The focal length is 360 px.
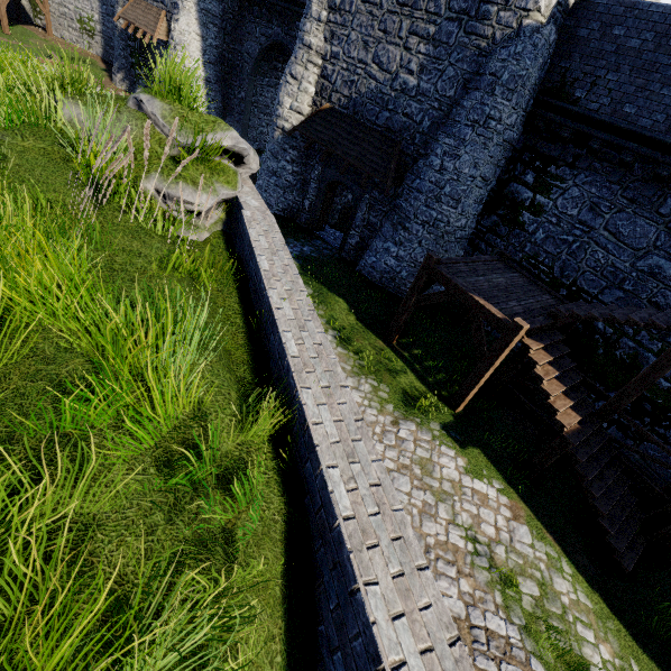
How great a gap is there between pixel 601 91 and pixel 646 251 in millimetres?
4787

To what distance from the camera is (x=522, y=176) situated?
12.9 m

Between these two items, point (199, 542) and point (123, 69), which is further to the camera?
point (123, 69)

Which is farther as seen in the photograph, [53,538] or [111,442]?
[111,442]

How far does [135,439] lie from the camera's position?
2345mm

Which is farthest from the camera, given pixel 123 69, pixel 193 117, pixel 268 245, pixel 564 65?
pixel 123 69

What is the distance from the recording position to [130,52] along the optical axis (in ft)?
85.5

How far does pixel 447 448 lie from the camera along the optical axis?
9004 mm

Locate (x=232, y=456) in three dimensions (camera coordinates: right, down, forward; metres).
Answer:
(-0.79, 0.92, 2.73)

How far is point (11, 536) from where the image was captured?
5.11ft

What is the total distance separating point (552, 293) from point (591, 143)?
4.59 m

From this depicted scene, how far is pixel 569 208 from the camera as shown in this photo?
11.9 metres

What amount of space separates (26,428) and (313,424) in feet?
6.03

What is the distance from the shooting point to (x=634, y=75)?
9820 millimetres

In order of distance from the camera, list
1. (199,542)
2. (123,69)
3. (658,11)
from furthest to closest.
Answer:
(123,69)
(658,11)
(199,542)

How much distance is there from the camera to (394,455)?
8.51m

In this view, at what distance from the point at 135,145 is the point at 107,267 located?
9.36ft

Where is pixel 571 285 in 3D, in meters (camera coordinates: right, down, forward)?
(7.95, -1.68, 12.20)

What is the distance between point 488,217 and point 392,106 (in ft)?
18.3

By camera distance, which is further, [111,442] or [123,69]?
[123,69]

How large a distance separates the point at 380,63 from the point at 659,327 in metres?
12.6

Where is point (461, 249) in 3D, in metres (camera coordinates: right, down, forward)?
(4.92, -3.35, 14.11)

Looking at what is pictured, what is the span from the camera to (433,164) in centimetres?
1247
